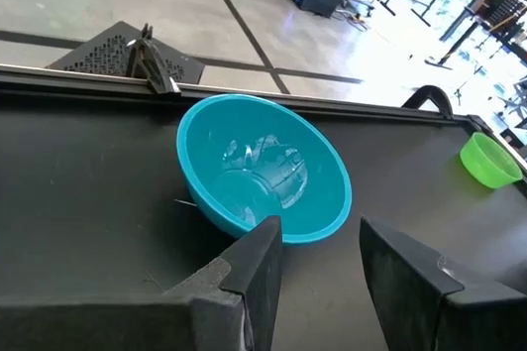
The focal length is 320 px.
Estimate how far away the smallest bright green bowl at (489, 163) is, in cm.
47.7
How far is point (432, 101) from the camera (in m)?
0.61
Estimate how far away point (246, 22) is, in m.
1.85
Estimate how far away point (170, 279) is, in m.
0.23
